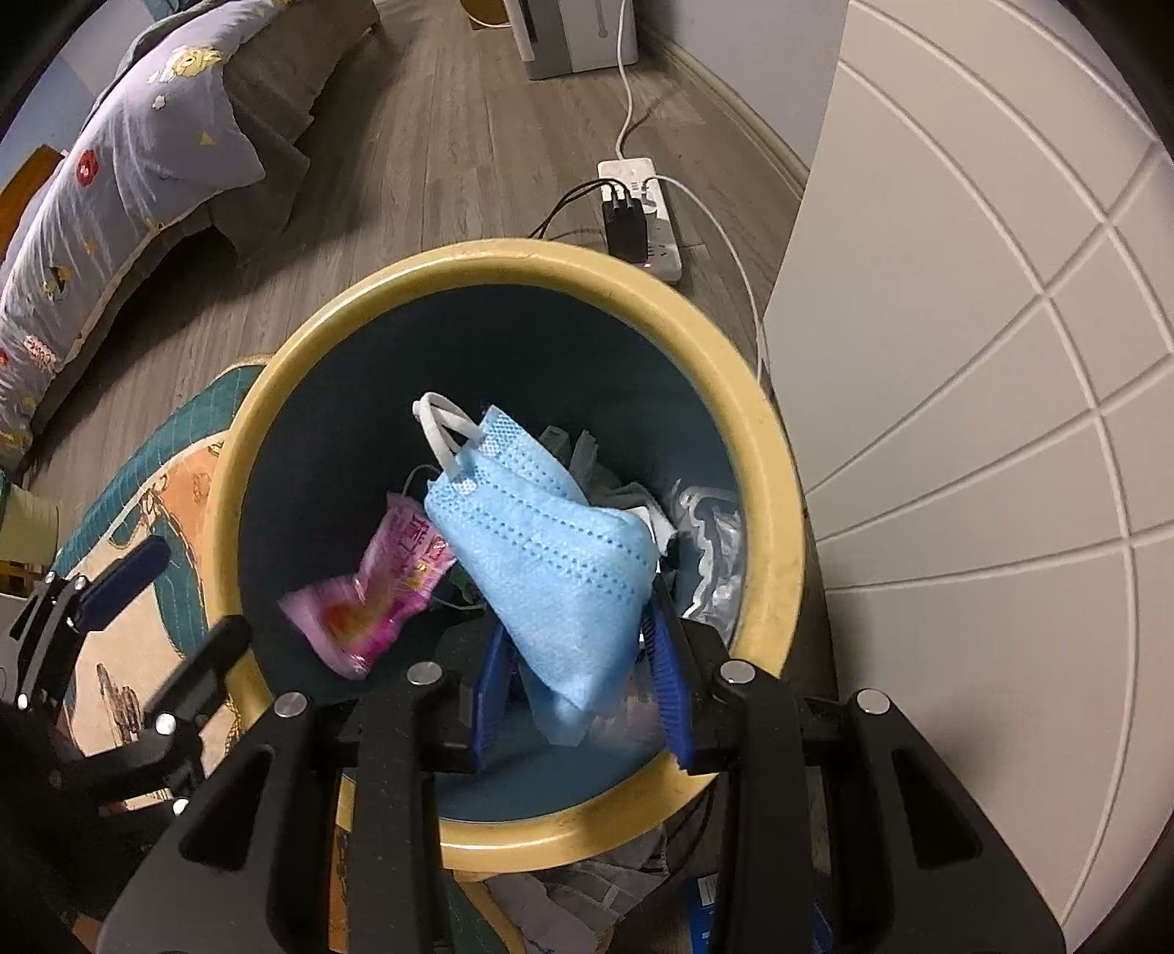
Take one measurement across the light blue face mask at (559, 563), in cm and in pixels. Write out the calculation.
Actual size ~ 7.7 cm
Endpoints: (484, 419), (624, 688)
Apparent size = sqrt((624 - 484)**2 + (688 - 419)**2) = 303 px
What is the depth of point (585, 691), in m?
0.09
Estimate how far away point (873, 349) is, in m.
0.22
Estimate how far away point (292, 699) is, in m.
0.06
